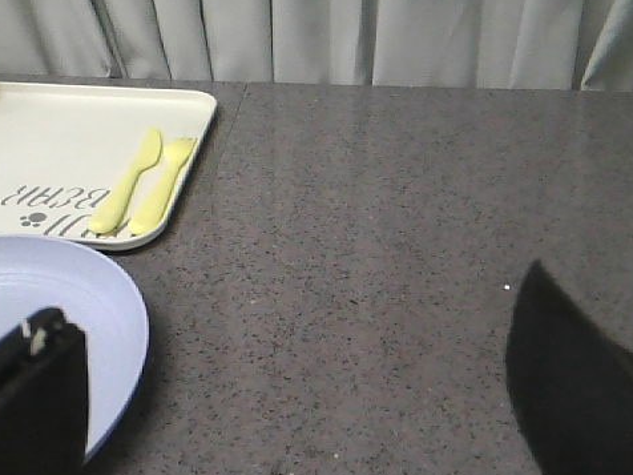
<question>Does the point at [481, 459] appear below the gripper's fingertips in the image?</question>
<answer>yes</answer>
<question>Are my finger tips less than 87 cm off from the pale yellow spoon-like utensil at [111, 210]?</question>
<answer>yes</answer>
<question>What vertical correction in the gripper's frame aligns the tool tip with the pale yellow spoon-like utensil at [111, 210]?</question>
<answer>14.1 cm down</answer>
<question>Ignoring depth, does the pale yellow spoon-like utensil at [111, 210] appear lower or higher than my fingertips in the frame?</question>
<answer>higher</answer>
